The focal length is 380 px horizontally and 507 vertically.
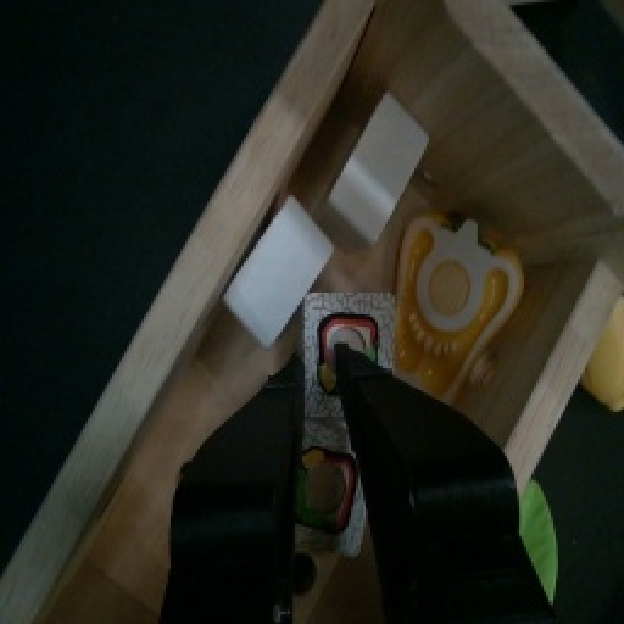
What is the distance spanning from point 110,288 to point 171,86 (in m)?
0.066

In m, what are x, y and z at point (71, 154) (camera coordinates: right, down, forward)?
(-0.096, -0.048, 0.150)

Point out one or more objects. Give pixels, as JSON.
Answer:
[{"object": "wooden tray", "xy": [232, 244]}]

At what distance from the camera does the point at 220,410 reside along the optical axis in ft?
0.538

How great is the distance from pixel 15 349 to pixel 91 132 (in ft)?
0.240

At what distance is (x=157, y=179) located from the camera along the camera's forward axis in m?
0.154

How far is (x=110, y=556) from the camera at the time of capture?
0.541 ft

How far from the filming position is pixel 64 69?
5.80 inches

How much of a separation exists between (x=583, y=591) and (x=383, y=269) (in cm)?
15.7

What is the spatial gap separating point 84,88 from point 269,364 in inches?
4.34

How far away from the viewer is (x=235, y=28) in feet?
0.499

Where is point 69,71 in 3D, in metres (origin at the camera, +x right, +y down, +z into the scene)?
(-0.095, -0.071, 0.148)

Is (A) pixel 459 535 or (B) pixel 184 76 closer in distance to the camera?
(A) pixel 459 535

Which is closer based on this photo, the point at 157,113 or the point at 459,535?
the point at 459,535

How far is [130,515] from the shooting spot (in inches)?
6.47

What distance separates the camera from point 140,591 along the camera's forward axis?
0.550ft

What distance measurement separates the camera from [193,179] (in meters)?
0.156
